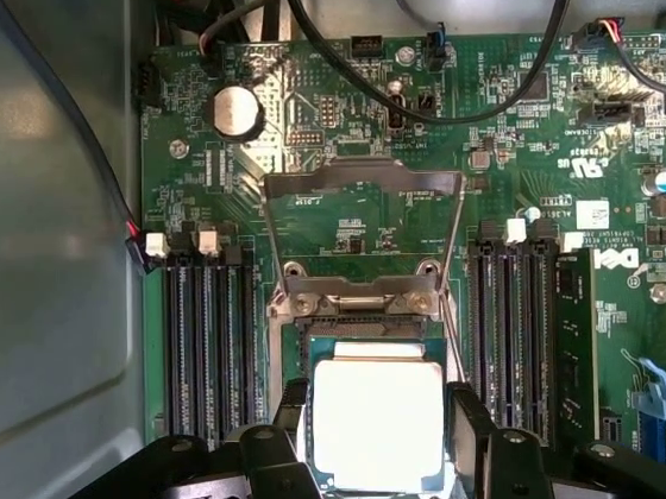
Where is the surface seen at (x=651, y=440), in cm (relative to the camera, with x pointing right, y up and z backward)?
(12.4, -7.5, -17.8)

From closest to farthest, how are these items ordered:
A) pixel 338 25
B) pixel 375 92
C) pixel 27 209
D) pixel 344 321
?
pixel 27 209, pixel 375 92, pixel 344 321, pixel 338 25

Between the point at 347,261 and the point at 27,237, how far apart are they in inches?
4.33

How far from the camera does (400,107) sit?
167 mm

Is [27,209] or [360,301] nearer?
[27,209]

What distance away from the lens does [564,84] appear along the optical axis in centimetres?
19.0

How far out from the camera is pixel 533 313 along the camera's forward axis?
184 mm

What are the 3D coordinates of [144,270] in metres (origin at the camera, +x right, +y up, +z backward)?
(-0.074, -0.008, -0.184)

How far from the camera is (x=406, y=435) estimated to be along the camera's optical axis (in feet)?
0.444

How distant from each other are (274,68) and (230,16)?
0.032 metres

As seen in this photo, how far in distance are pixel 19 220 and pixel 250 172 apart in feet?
0.287

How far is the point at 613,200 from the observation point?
188mm

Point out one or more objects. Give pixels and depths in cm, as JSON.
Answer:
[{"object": "socket", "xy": [369, 323], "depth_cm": 18.5}, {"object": "cpu", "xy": [378, 417], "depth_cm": 13.7}]

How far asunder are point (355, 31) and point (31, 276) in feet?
0.526

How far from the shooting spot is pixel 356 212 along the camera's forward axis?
0.192 meters

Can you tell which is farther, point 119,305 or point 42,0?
point 119,305

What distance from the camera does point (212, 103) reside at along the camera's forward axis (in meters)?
0.191

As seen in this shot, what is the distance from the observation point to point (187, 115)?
19.6 cm
